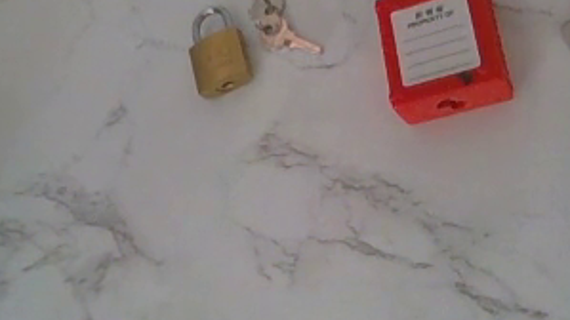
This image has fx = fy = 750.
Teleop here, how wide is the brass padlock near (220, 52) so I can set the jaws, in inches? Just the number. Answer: 1.0
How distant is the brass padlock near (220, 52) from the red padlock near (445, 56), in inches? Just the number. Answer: 4.0
